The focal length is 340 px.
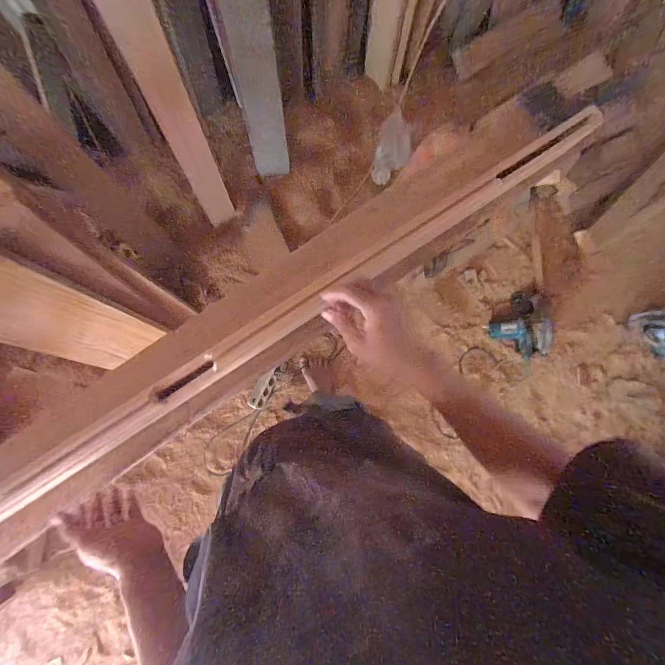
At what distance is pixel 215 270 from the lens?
119.3cm

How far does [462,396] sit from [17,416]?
60.54 inches

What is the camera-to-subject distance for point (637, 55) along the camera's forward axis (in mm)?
1263

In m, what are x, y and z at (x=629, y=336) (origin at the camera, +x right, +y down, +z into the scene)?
(1.260, 0.018, 1.441)

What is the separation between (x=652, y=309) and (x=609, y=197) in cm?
49.5

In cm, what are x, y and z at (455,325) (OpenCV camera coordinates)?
(49.9, -2.9, 137.7)

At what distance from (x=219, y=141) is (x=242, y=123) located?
94 millimetres

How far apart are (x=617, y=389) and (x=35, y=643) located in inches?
88.26

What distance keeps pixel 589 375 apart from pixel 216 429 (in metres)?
1.52

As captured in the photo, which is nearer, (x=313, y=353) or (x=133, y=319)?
(x=133, y=319)

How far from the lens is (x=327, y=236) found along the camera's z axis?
137.7cm

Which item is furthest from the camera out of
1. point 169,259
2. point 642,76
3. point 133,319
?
point 642,76

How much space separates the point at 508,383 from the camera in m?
1.39

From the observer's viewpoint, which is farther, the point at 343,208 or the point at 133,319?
the point at 343,208

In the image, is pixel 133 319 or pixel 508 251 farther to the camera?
pixel 508 251

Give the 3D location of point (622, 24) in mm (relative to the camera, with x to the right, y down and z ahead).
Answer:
(1142, -1212, 1337)

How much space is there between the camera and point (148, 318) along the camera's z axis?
100.5 centimetres

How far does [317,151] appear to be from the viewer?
4.070 ft

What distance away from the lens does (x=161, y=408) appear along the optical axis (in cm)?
47.9

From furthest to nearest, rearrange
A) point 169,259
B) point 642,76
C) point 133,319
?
point 642,76 > point 169,259 > point 133,319

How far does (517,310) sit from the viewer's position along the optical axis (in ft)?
4.57

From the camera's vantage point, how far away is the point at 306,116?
3.827 ft

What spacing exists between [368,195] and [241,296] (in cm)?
63.3
